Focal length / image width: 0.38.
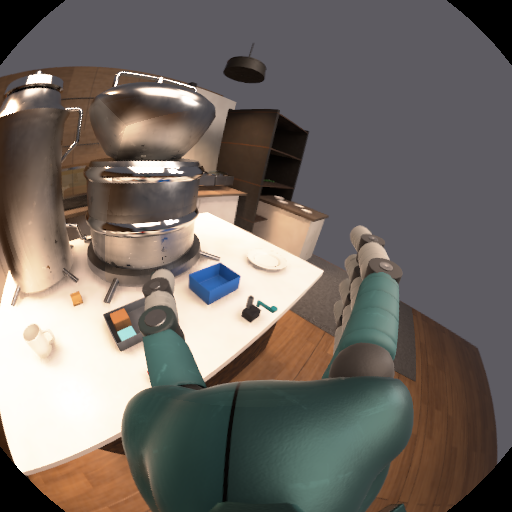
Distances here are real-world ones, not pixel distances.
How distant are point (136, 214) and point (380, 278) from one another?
2.535 ft

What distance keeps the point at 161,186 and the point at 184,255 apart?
397 millimetres

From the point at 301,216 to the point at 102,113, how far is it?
2551mm

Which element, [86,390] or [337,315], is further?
[86,390]

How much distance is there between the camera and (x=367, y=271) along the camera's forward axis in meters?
0.076

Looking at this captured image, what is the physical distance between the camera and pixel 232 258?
3.721 ft

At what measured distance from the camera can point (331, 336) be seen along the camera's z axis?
183.7 centimetres

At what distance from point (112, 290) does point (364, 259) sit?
85.9 cm

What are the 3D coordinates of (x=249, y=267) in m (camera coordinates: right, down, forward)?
(-0.037, 0.065, 1.086)

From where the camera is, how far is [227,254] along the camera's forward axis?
1.164 meters

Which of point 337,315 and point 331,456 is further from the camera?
point 337,315

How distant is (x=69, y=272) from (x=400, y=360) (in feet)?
9.687

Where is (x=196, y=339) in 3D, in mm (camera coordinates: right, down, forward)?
(-204, 286, 595)

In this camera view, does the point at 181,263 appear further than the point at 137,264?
Yes

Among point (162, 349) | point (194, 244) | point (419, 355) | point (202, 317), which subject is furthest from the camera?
point (419, 355)

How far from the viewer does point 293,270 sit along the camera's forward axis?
116.2 cm

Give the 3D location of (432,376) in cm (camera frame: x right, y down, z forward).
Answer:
(216.7, 148.0, 129.8)

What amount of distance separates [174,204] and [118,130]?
1.282 feet

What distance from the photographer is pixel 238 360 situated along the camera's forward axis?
3.651 feet

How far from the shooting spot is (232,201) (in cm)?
265.1

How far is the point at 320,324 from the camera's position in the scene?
1965mm

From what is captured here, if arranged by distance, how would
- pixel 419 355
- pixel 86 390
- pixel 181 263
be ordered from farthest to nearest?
pixel 419 355 > pixel 181 263 > pixel 86 390

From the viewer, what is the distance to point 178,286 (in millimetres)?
809
